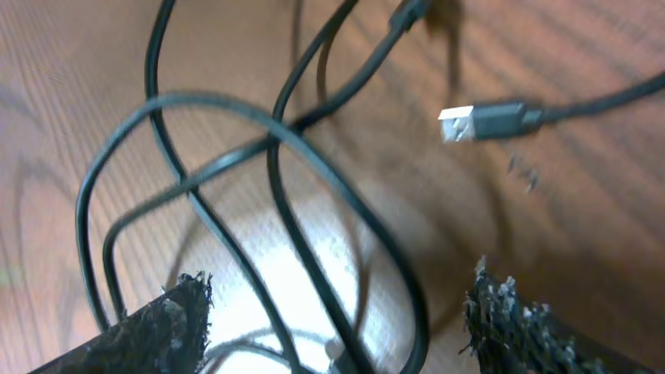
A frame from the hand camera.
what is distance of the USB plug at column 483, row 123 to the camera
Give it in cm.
13.2
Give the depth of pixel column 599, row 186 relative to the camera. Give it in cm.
12.0
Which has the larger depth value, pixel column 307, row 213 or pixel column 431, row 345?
pixel column 307, row 213
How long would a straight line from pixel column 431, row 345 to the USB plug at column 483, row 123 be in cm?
9.0
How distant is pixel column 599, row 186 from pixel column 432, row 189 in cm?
5.8
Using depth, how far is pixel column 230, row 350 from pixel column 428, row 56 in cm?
16.8
